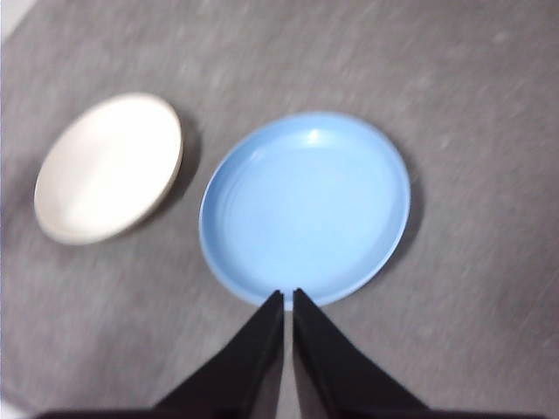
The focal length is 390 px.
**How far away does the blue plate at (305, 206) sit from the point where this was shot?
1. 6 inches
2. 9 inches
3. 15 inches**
3

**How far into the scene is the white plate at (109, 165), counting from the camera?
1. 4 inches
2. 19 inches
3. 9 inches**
2

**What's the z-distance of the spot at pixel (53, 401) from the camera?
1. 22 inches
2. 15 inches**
2

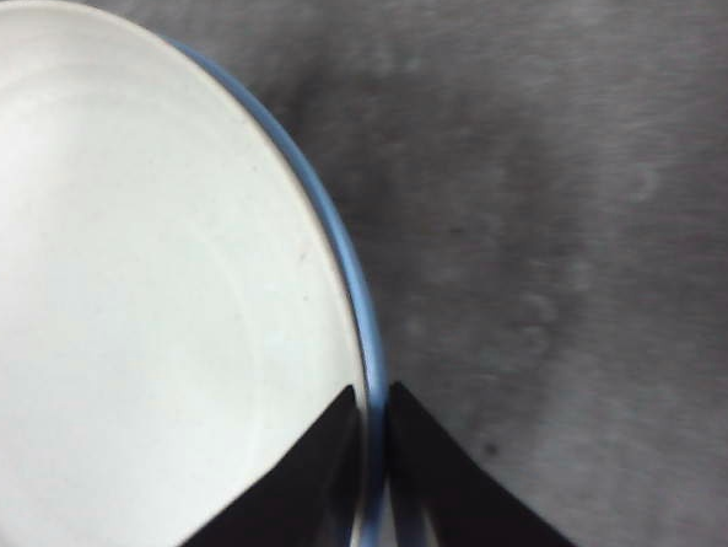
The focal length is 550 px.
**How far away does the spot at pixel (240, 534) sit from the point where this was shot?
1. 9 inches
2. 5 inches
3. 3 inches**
3

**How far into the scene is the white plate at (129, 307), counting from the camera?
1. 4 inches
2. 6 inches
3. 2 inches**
2

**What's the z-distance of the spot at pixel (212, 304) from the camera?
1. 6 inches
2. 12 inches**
1

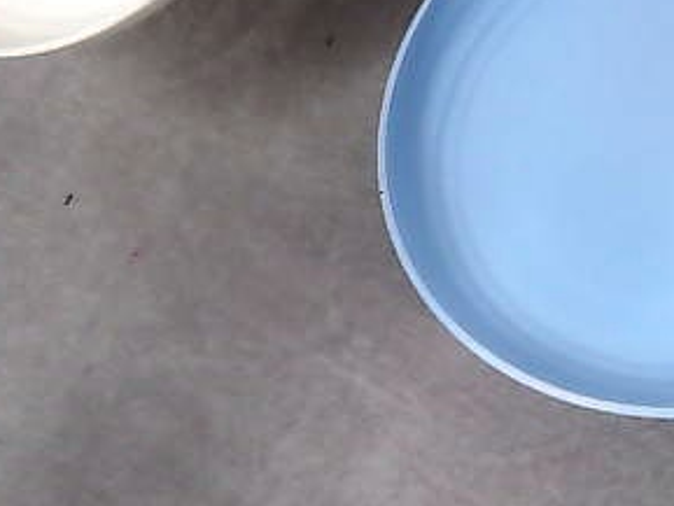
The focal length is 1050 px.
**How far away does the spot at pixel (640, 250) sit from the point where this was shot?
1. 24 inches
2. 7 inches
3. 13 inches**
3

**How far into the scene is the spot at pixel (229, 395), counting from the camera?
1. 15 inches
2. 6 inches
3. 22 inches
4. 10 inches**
1

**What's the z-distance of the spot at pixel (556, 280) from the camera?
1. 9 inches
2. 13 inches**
2

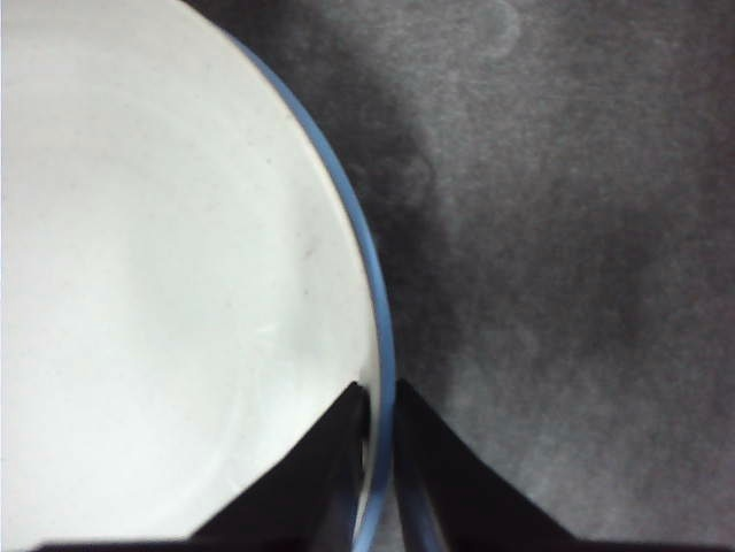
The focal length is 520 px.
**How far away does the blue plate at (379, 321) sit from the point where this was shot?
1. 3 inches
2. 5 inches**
2

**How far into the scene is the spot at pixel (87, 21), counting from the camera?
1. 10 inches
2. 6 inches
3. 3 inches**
2

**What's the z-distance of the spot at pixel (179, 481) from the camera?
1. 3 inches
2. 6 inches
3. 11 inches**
2

